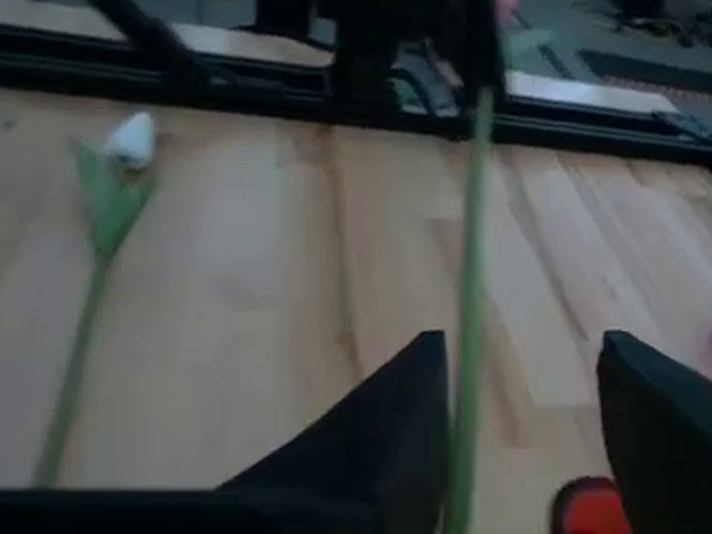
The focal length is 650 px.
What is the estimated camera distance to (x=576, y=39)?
3514 millimetres

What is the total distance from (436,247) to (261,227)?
11.6 cm

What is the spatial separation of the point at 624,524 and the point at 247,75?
48.8 cm

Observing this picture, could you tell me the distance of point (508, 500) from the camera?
0.30 meters

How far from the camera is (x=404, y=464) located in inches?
2.62

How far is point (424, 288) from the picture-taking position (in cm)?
41.3

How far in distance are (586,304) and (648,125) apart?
316 millimetres

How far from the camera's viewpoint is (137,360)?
0.34m

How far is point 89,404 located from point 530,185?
366 mm

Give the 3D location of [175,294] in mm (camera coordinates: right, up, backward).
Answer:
(-97, -14, -380)

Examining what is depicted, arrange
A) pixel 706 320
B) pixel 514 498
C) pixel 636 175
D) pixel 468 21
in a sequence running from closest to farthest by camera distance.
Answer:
pixel 468 21
pixel 514 498
pixel 706 320
pixel 636 175

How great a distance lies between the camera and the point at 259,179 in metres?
0.48

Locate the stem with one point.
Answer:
(472, 263)

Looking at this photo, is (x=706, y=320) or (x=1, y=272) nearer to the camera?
(x=1, y=272)

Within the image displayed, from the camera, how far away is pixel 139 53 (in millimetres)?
545

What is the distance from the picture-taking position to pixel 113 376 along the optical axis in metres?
0.33

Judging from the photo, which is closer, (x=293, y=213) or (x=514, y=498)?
(x=514, y=498)

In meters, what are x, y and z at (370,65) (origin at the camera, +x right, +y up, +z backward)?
(0.013, 0.168, -0.546)
